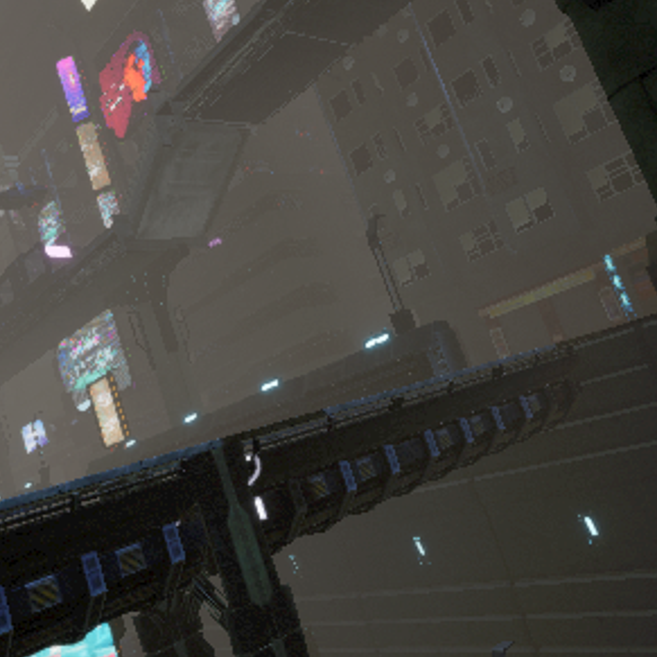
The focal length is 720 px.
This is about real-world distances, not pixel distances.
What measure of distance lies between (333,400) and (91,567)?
18.5 m

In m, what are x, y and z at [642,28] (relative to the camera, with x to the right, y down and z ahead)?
(2.51, -2.49, 6.63)

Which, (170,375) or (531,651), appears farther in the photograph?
(170,375)

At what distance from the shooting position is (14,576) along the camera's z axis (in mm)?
8834

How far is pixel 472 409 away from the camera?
17.5 meters

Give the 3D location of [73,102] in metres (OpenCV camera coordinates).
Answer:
(-20.16, -17.84, 54.24)

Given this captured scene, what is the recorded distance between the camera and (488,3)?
32574mm

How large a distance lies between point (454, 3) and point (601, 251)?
12.2m

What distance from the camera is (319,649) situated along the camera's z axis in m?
28.2

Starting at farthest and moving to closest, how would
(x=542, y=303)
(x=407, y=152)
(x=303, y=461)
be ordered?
(x=407, y=152), (x=542, y=303), (x=303, y=461)

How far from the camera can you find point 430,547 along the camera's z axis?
2468 centimetres

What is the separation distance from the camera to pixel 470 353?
117ft

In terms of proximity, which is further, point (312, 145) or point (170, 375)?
point (312, 145)

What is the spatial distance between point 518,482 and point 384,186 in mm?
17699

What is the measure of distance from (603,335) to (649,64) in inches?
591

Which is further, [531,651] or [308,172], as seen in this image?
[308,172]

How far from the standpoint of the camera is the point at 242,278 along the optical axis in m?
45.6

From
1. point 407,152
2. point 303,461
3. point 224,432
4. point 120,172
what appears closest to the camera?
point 303,461

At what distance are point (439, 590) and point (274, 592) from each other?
48.2ft

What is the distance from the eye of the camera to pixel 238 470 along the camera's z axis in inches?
450

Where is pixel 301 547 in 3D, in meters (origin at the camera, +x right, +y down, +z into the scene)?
(-1.22, 8.51, 28.37)

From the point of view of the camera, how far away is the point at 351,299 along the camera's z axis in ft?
146

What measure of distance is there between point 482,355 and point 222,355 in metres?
17.1
